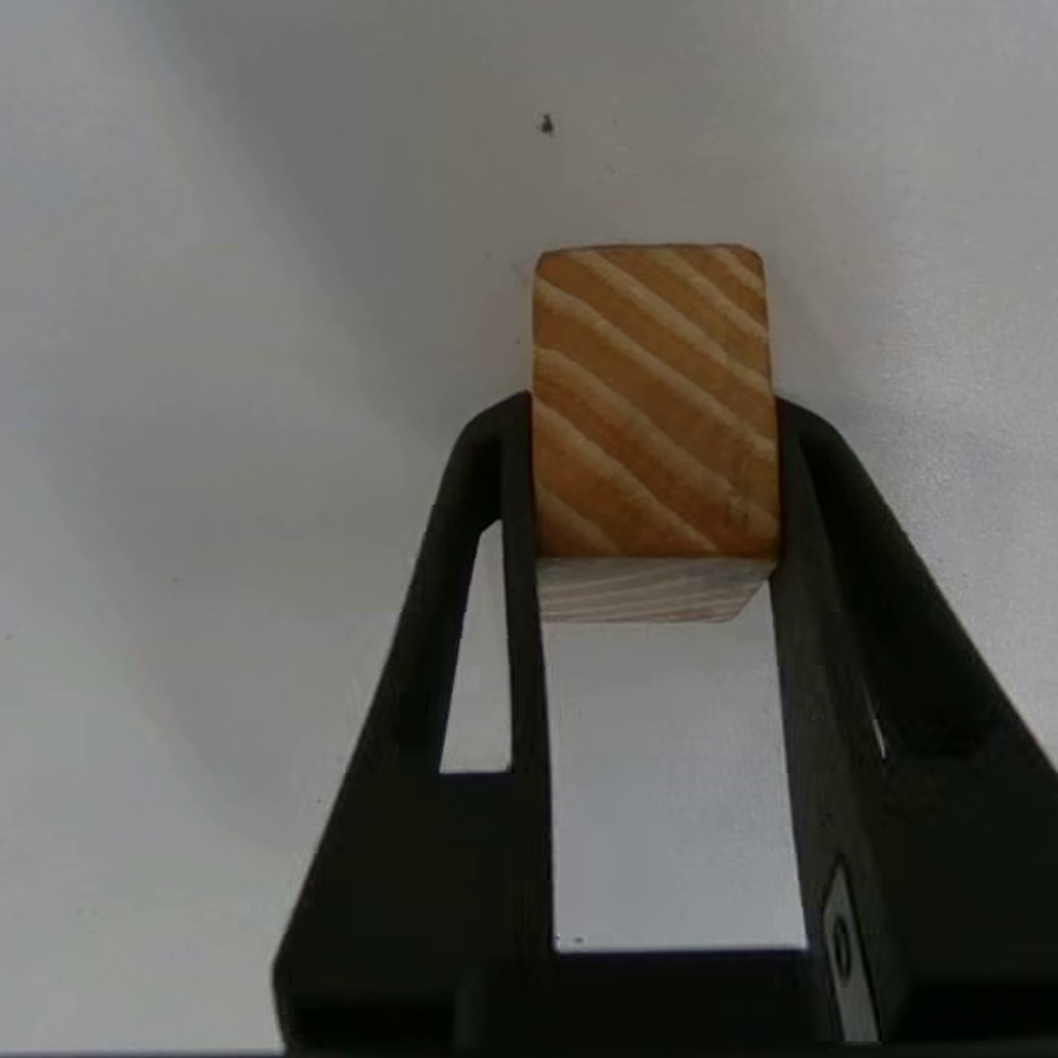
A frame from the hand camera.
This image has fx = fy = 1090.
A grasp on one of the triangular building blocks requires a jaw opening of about 0.9 inches.
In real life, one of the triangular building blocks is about 1.6 inches long.
